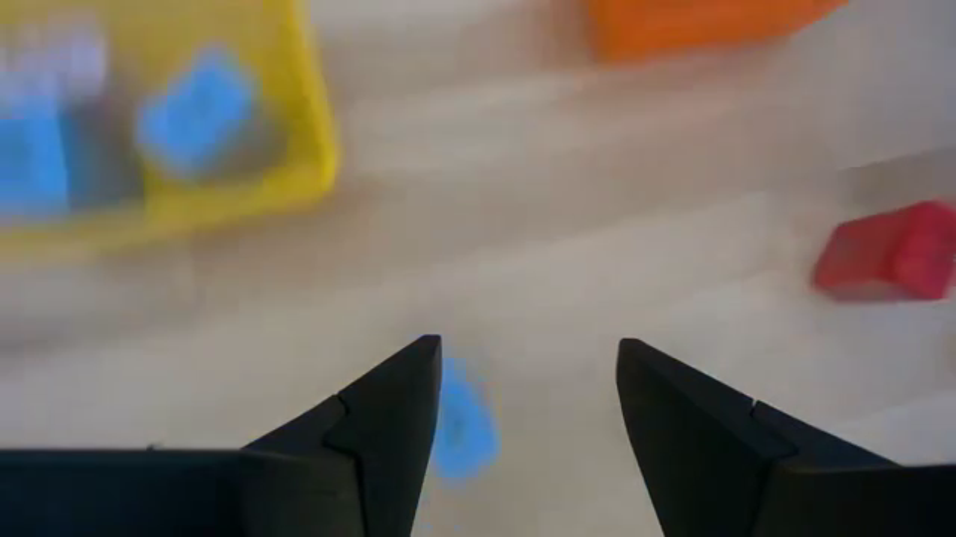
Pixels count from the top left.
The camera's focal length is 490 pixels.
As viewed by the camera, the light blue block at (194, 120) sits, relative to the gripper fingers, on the left.
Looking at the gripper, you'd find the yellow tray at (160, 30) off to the left in this shot.
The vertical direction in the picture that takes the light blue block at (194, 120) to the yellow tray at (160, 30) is up.
